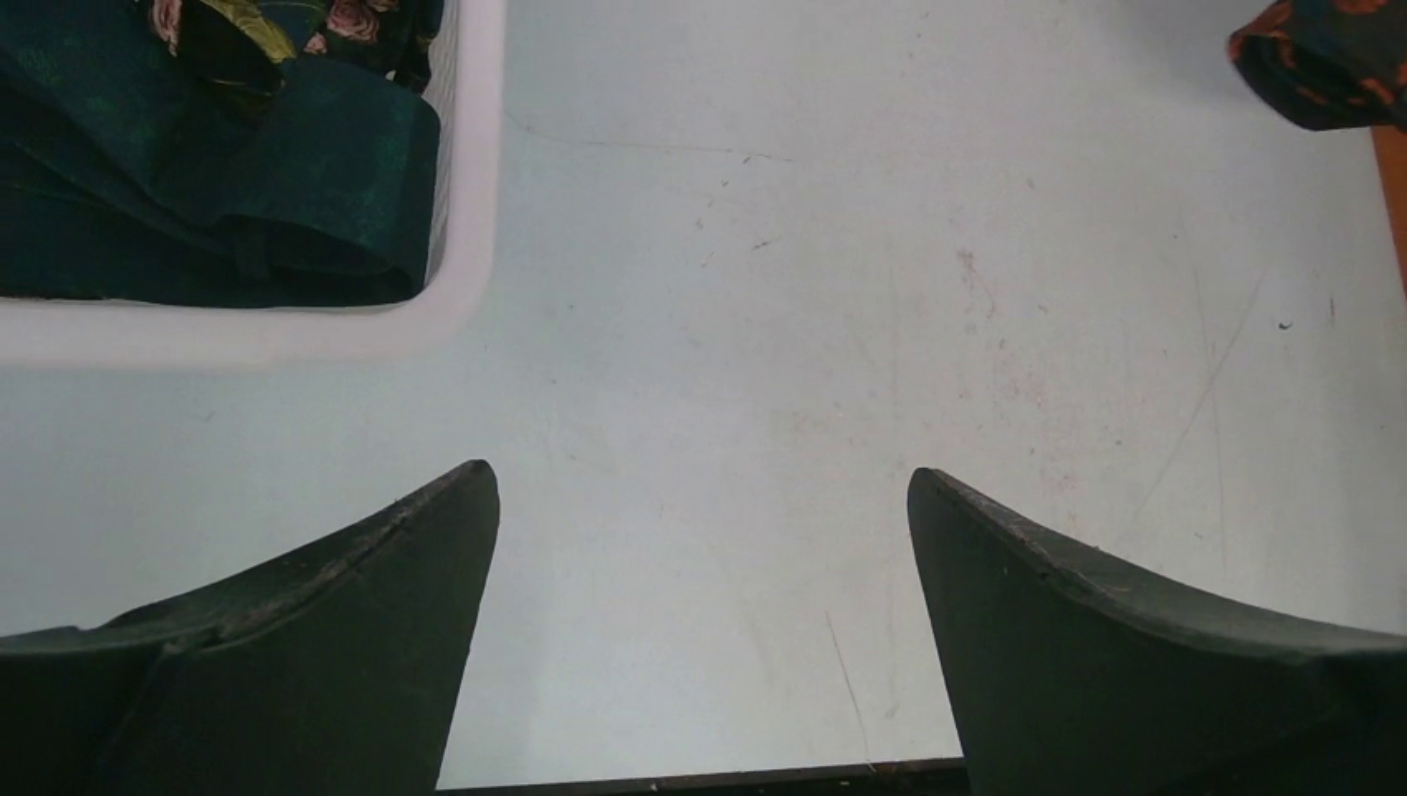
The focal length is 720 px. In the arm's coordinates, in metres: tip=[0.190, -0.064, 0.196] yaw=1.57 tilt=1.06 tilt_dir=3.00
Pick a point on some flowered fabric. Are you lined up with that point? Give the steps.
Flowered fabric: pixel (1321, 48)
Spot straight below the gripper: (602, 501)
Offset right in the image ≈ 0.335 m
Offset up in the image ≈ 0.216 m
Image right, in the arm's axes = (cos(yaw), sin(yaw)) = (cos(1.57), sin(1.57)) = (0.001, 1.000)
Image up, in the arm's axes = (-sin(yaw), cos(yaw)) = (-1.000, 0.001)
Move = offset right · image right + offset up · image up = 0.335 · (0.001, 1.000) + 0.216 · (-1.000, 0.001) = (-0.216, 0.335) m
New position = tip + move = (0.190, -0.064) + (-0.216, 0.335) = (-0.026, 0.271) m
Distance to move = √((-0.216)² + 0.335²) = 0.399 m
Lined up (within 0.02 m)? 0.399 ≥ 0.02, so no
